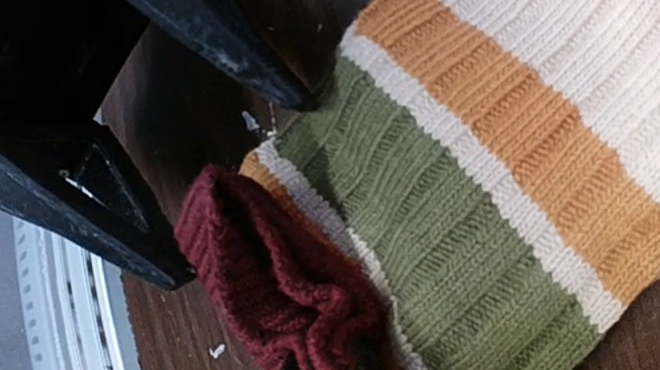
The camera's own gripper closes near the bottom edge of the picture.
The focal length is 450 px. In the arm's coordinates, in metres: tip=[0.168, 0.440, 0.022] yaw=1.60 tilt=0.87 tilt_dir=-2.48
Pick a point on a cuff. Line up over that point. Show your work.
Cuff: at (282, 296)
Spot straight below the gripper: (359, 353)
Error right in the picture ≈ -0.004 m
Error up in the picture ≈ 0.017 m
Picture right, in the arm's axes = (cos(yaw), sin(yaw)) = (cos(1.60), sin(1.60)) = (-0.029, 1.000)
Picture up, in the arm's axes = (-sin(yaw), cos(yaw)) = (-1.000, -0.029)
Move = error right × picture right + error up × picture up = -0.004 × (-0.029, 1.000) + 0.017 × (-1.000, -0.029) = (-0.017, -0.004) m
Target = tip + move = (0.168, 0.440) + (-0.017, -0.004) = (0.151, 0.436) m
Length of the move = √((-0.017)² + (-0.004)²) = 0.017 m
Lined up to begin with (within 0.02 m)? 0.017 < 0.02, so yes
